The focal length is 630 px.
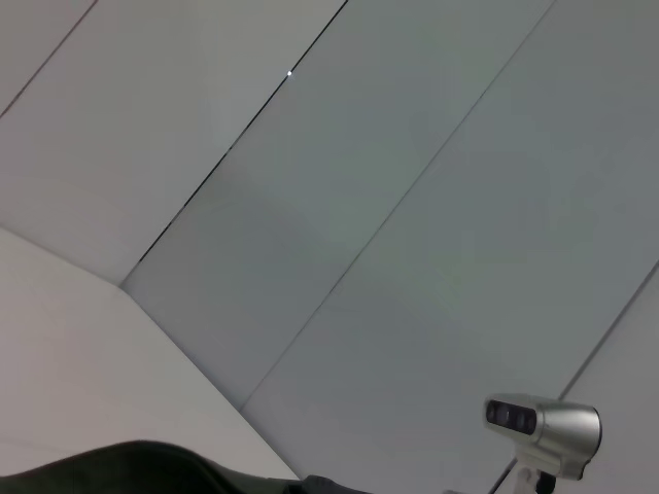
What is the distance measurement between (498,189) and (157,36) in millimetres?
593

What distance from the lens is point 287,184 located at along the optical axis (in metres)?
1.149

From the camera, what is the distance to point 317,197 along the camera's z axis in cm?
111.2

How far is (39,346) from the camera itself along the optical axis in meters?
0.683

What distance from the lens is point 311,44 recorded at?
123.0 centimetres

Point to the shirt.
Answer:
(134, 467)

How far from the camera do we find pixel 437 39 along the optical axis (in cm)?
112.6

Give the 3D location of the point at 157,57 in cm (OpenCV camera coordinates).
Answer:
(-26.9, -31.7, 102.9)

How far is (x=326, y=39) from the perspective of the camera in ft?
4.024

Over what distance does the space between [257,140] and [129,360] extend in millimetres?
525

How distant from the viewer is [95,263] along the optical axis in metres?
1.154

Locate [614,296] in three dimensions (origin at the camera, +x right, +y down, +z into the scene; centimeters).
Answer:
(38.6, 6.1, 83.9)

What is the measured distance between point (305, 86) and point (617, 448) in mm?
812

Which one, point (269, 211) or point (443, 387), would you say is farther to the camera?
point (269, 211)

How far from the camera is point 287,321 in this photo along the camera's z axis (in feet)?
3.427

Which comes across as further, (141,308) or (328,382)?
(141,308)

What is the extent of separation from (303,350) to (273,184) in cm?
32.7

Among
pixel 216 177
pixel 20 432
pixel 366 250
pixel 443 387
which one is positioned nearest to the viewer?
pixel 20 432
